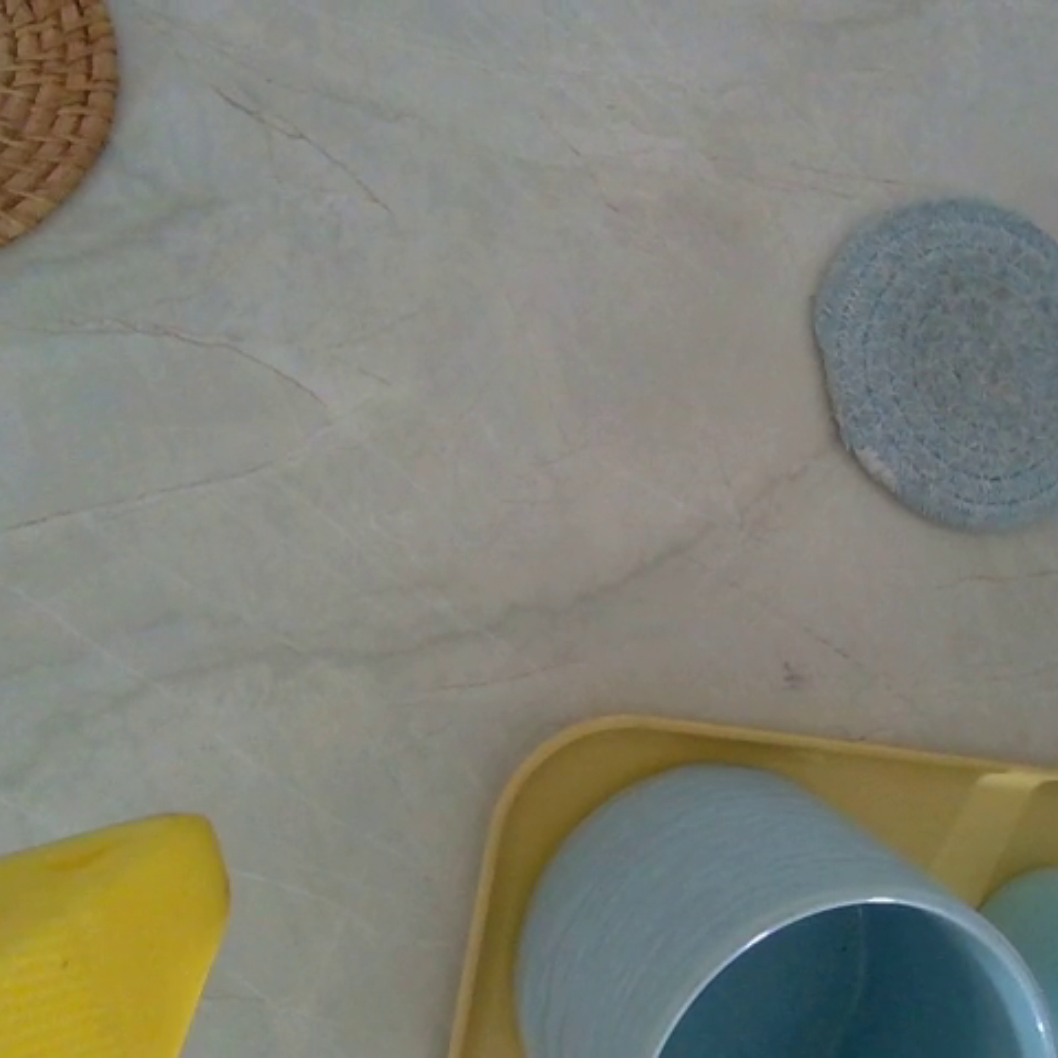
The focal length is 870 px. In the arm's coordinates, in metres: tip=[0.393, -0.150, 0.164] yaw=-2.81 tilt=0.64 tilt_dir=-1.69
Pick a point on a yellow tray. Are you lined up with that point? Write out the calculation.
Yellow tray: pixel (618, 761)
Where the gripper would land if lowered vertically: (488, 726)
Offset right in the image: about 0.033 m
Offset up in the image: about -0.010 m
Image right, in the arm's axes = (cos(yaw), sin(yaw)) = (cos(-2.81), sin(-2.81)) = (-0.946, -0.326)
Image up, in the arm's axes = (-sin(yaw), cos(yaw)) = (0.326, -0.946)
Move = offset right * image right + offset up * image up = 0.033 * (-0.946, -0.326) + (-0.010) * (0.326, -0.946) = (-0.034, -0.001) m
Target = tip + move = (0.393, -0.150) + (-0.034, -0.001) = (0.359, -0.151) m
Distance to move = sqrt((-0.034)^2 + (-0.001)^2) = 0.034 m
Lined up (within 0.02 m)? 0.034 >= 0.02, so no
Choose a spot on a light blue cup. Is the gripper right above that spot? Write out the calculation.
Light blue cup: pixel (772, 926)
Where the gripper would land if lowered vertically: (488, 726)
Offset right in the image: about 0.039 m
Offset up in the image: about -0.028 m
Image right, in the arm's axes = (cos(yaw), sin(yaw)) = (cos(-2.81), sin(-2.81)) = (-0.946, -0.326)
Image up, in the arm's axes = (-sin(yaw), cos(yaw)) = (0.326, -0.946)
Move = offset right * image right + offset up * image up = 0.039 * (-0.946, -0.326) + (-0.028) * (0.326, -0.946) = (-0.046, 0.014) m
Target = tip + move = (0.393, -0.150) + (-0.046, 0.014) = (0.347, -0.136) m
Distance to move = sqrt((-0.046)^2 + 0.014^2) = 0.048 m
Lined up (within 0.02 m)? 0.048 >= 0.02, so no
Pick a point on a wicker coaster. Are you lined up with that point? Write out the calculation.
Wicker coaster: pixel (23, 100)
Where the gripper would land if lowered vertically: (488, 726)
Offset right in the image: about -0.112 m
Offset up in the image: about 0.151 m
Image right, in the arm's axes = (cos(yaw), sin(yaw)) = (cos(-2.81), sin(-2.81)) = (-0.946, -0.326)
Image up, in the arm's axes = (-sin(yaw), cos(yaw)) = (0.326, -0.946)
Move = offset right * image right + offset up * image up = -0.112 * (-0.946, -0.326) + 0.151 * (0.326, -0.946) = (0.155, -0.106) m
Target = tip + move = (0.393, -0.150) + (0.155, -0.106) = (0.548, -0.256) m
Distance to move = sqrt(0.155^2 + (-0.106)^2) = 0.188 m
Lined up (within 0.02 m)? 0.188 >= 0.02, so no
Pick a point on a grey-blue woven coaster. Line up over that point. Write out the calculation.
Grey-blue woven coaster: pixel (966, 360)
Where the gripper would land if lowered vertically: (488, 726)
Offset right in the image: about 0.144 m
Offset up in the image: about 0.106 m
Image right, in the arm's axes = (cos(yaw), sin(yaw)) = (cos(-2.81), sin(-2.81)) = (-0.946, -0.326)
Image up, in the arm's axes = (-sin(yaw), cos(yaw)) = (0.326, -0.946)
Move = offset right * image right + offset up * image up = 0.144 * (-0.946, -0.326) + 0.106 * (0.326, -0.946) = (-0.102, -0.147) m
Target = tip + move = (0.393, -0.150) + (-0.102, -0.147) = (0.291, -0.297) m
Distance to move = sqrt((-0.102)^2 + (-0.147)^2) = 0.179 m
Already lined up (within 0.02 m)? 0.179 >= 0.02, so no
